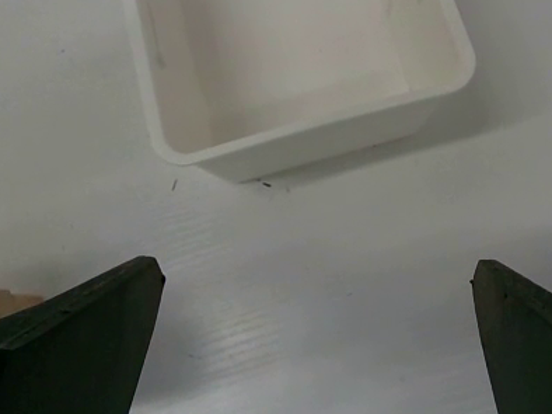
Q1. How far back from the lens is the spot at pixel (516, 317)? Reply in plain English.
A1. Depth: 110 millimetres.

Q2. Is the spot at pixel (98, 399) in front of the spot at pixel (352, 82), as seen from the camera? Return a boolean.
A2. True

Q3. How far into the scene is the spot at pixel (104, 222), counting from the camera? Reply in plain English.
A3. 332 millimetres or so.

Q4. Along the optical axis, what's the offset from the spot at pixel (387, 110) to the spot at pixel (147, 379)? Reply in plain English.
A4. About 69 millimetres further away.

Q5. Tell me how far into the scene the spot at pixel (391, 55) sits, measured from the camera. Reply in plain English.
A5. The spot at pixel (391, 55) sits about 327 millimetres away.

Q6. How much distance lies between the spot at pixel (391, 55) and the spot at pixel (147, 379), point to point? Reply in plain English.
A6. Around 234 millimetres.

